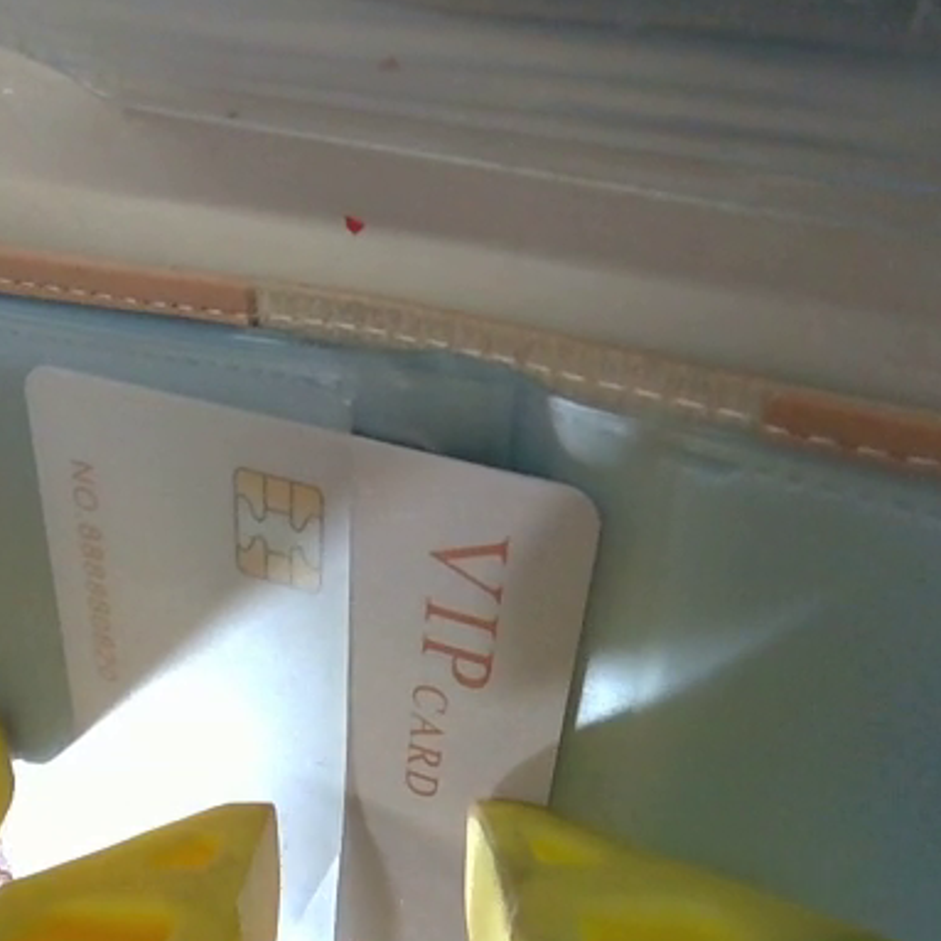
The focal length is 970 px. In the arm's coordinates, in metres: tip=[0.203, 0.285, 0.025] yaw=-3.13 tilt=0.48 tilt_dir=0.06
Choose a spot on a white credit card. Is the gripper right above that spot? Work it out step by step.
White credit card: pixel (441, 583)
Where the gripper would land: (389, 830)
Gap right in the image ≈ 0.003 m
Gap up in the image ≈ 0.029 m
Image right, in the arm's axes = (cos(yaw), sin(yaw)) = (cos(-3.13), sin(-3.13)) = (-1.000, -0.012)
Image up, in the arm's axes = (-sin(yaw), cos(yaw)) = (0.012, -1.000)
Move = gap right × image right + gap up × image up = 0.003 × (-1.000, -0.012) + 0.029 × (0.012, -1.000) = (-0.003, -0.029) m
Target = tip + move = (0.203, 0.285) + (-0.003, -0.029) = (0.200, 0.256) m
Length of the move = √((-0.003)² + (-0.029)²) = 0.029 m
Lined up (within 0.02 m)? 0.029 ≥ 0.02, so no
